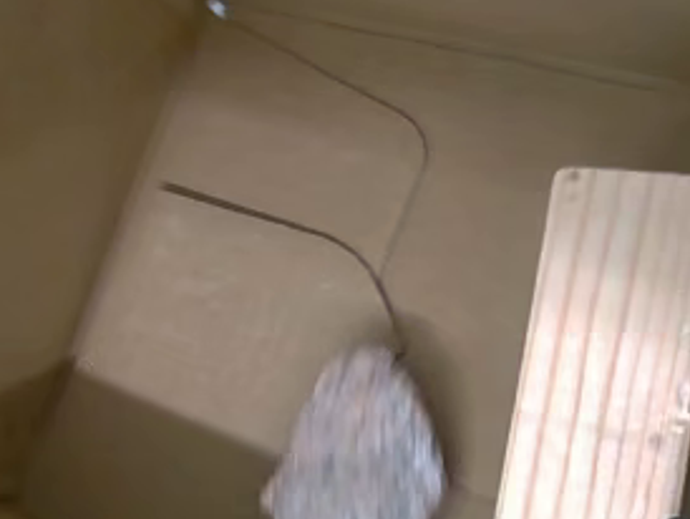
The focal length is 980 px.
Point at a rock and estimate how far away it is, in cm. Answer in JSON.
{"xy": [353, 492], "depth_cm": 27.1}
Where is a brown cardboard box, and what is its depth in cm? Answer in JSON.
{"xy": [74, 353], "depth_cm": 34.9}
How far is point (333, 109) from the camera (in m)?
0.319
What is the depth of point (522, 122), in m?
0.291
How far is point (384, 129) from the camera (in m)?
0.310
